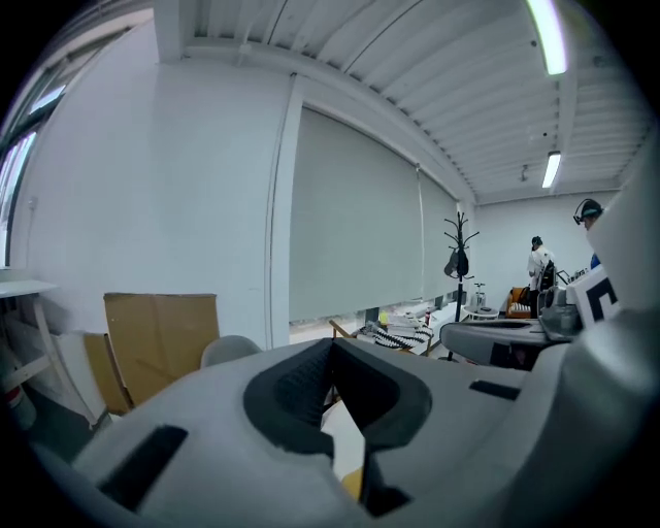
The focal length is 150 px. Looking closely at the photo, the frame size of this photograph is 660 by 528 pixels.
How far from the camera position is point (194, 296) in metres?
0.576

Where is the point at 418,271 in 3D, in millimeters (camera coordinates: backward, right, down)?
(-1780, 1087, 99)

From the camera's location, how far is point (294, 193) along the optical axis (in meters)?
1.011

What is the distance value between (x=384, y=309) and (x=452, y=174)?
2.636m

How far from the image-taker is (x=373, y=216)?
54.32 inches

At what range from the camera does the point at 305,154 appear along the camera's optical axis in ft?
3.407

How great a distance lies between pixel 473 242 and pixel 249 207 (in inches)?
167.25

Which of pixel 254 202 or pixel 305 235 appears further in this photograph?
pixel 305 235

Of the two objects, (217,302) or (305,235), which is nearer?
(217,302)

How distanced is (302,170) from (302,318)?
1073 millimetres

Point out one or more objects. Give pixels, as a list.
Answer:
- person (538,265)

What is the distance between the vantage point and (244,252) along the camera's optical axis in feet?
2.350

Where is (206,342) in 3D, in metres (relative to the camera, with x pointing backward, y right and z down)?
(-0.579, -0.589, 0.378)

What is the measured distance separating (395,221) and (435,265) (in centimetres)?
111.1

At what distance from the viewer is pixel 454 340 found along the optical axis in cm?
12.2

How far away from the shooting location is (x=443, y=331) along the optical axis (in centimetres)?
13.8

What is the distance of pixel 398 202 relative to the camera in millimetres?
1576

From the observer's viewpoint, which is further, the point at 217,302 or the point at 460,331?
the point at 217,302
